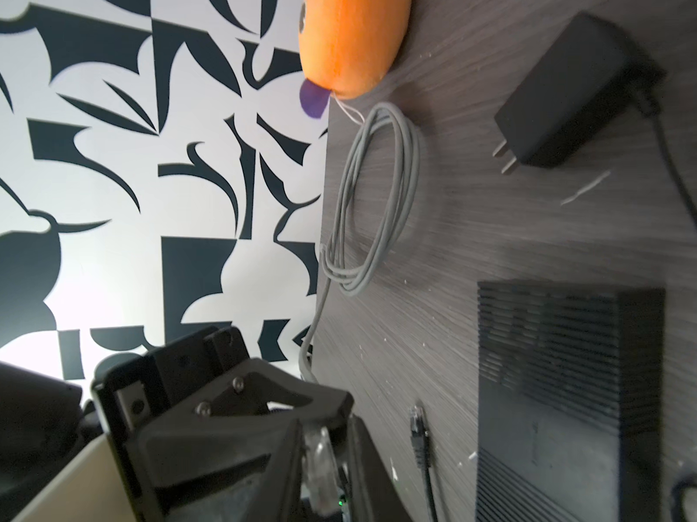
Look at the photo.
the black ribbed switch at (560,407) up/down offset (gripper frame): 21mm down.
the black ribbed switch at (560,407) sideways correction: 103mm to the right.
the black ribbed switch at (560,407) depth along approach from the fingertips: 24mm.
